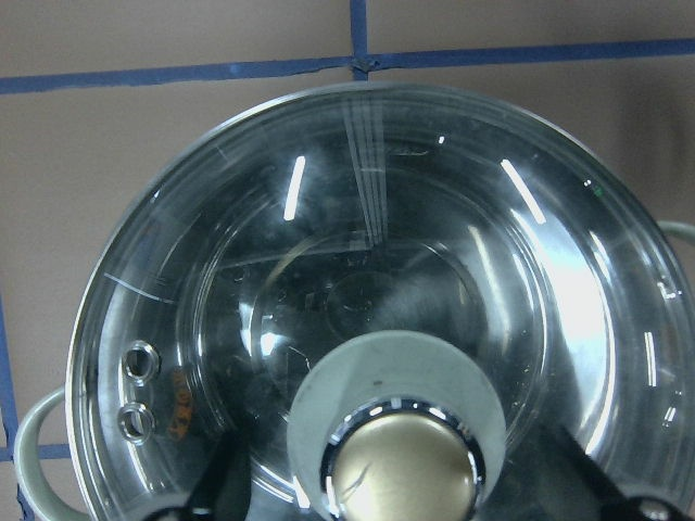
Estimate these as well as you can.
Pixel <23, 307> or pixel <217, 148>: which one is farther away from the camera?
pixel <23, 307>
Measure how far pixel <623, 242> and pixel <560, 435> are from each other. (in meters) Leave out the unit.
0.091
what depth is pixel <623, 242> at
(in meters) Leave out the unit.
0.192
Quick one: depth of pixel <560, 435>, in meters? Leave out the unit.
0.137
